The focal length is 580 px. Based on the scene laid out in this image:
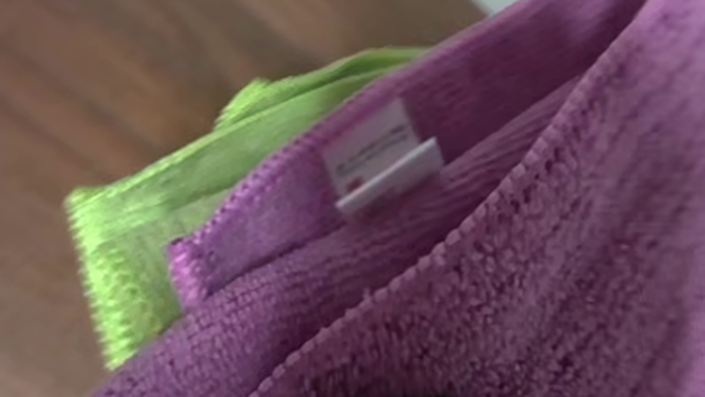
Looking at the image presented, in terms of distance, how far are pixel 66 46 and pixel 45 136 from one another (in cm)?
3.0

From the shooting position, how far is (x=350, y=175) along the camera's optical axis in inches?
4.41

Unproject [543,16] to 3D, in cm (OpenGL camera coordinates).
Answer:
(4.0, 3.8, -11.8)

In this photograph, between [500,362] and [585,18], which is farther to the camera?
[585,18]

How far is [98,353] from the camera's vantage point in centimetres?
17.3

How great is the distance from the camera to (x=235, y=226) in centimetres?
10.9

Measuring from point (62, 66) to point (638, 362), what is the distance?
0.596 feet

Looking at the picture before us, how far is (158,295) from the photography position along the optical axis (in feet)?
0.405

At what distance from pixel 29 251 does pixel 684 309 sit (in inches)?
6.74

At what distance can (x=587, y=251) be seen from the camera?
3.84 inches

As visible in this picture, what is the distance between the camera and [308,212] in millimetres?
111

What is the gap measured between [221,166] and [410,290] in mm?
71

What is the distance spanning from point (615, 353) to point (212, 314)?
71 millimetres

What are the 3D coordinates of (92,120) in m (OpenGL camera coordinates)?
(-0.080, 0.024, -0.188)

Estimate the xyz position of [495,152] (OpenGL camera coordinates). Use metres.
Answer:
(0.027, 0.009, -0.107)

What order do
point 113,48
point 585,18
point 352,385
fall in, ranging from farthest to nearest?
point 113,48, point 585,18, point 352,385

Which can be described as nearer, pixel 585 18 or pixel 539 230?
pixel 539 230

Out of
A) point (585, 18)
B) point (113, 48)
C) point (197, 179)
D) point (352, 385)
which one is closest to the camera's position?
point (352, 385)

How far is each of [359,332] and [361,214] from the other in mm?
28

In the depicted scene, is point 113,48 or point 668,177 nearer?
point 668,177

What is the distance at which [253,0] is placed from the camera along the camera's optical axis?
216 mm

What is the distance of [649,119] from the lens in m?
0.103

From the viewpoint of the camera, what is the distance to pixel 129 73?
19.5cm
